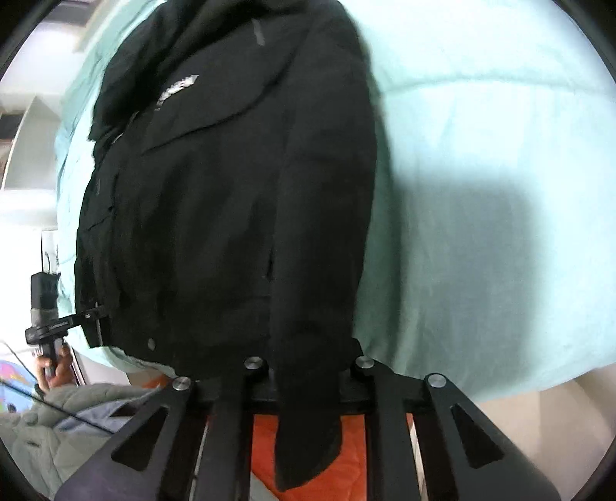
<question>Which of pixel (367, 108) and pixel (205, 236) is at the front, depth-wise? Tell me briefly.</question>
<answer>Looks like pixel (367, 108).</answer>
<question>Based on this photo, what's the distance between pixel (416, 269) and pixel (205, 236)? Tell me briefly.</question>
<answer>14.3 cm or so.</answer>
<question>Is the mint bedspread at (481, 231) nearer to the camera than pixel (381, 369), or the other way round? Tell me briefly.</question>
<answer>Pixel (381, 369) is nearer.</answer>
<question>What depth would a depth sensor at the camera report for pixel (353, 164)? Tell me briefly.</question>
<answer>10.9 cm, roughly.</answer>
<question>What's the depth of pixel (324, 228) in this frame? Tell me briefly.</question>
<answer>It's roughly 10.3 cm from the lens.</answer>
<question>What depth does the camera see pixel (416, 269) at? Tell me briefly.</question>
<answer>Around 12.5 cm.</answer>
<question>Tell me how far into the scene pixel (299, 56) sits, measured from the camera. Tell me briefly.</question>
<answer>The depth is 12.2 cm.</answer>
